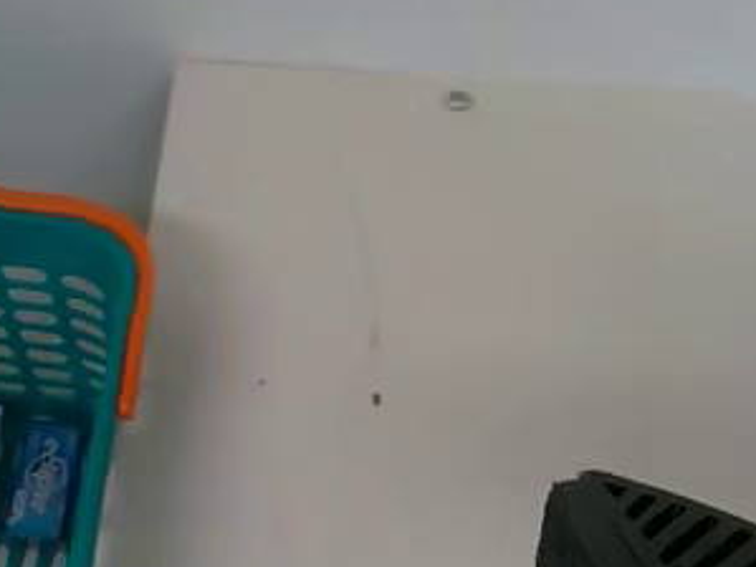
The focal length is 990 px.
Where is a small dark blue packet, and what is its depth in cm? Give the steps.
Pixel: (49, 472)
Endpoints: (30, 539), (59, 424)
Span in pixels = √((59 - 30)² + (539 - 424)²) = 119 px
Physical span ≈ 7.5 cm
Distance = focal length × physical span / span in pixels = 990 × 7.5 / 119 = 62.4 cm
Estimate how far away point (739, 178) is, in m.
0.56
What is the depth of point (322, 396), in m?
0.50
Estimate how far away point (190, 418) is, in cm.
49.1
